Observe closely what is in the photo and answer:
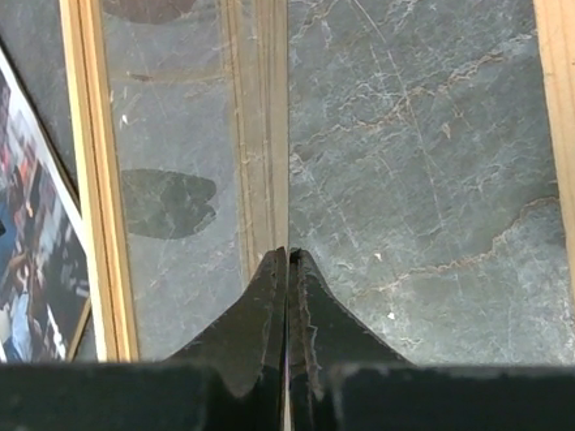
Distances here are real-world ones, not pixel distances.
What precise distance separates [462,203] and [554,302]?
4.4 cm

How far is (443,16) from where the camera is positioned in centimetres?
19.3

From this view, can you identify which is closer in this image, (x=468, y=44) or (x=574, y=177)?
(x=574, y=177)

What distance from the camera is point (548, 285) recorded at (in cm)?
17.6

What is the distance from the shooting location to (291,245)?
10.36 inches

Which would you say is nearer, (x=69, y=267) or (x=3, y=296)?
(x=69, y=267)

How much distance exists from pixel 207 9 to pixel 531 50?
0.178 meters

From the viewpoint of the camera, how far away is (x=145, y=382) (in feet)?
0.110

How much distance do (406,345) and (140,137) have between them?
0.733ft

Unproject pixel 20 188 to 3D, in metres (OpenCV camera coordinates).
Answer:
(-0.251, -0.026, 0.532)

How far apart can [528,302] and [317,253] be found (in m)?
0.096

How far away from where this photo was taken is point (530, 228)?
17.9 cm

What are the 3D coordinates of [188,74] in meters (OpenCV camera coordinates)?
(-0.055, -0.079, 0.314)

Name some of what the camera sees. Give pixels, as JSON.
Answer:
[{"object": "clear pane", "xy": [175, 78]}]

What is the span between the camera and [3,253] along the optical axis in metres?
0.593

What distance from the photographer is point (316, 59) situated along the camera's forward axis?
0.241 metres

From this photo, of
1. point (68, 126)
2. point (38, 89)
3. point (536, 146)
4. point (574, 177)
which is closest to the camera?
point (574, 177)

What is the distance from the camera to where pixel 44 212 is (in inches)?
19.23
